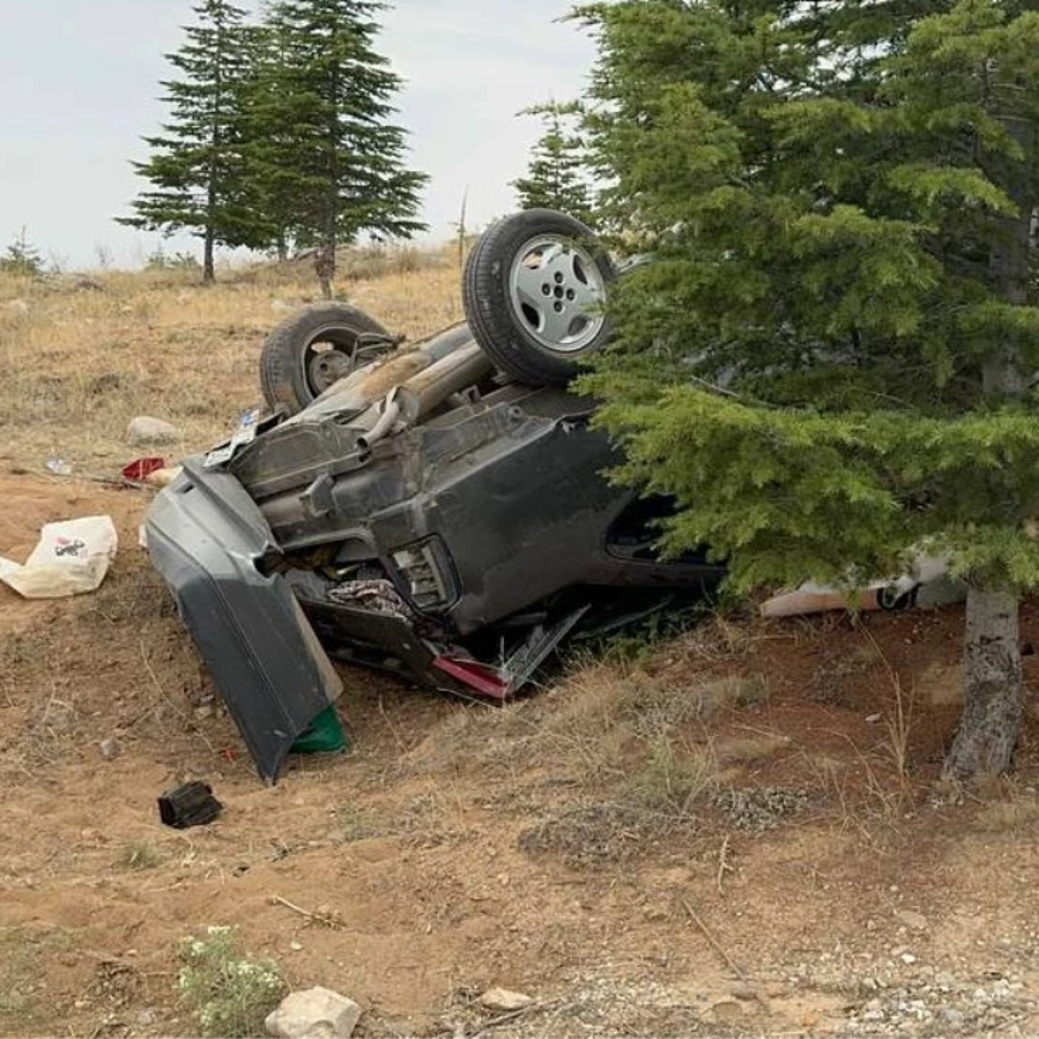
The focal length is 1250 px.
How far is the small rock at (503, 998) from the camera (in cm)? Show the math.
Endpoints: (480, 995), (528, 1007)
Real span ≈ 14.6 cm
Span in the image = √((528 - 480)² + (1007 - 995)²) = 49 px
Depth = focal length · real span / span in the image = 1250 · 14.6 / 49 = 372.4 cm
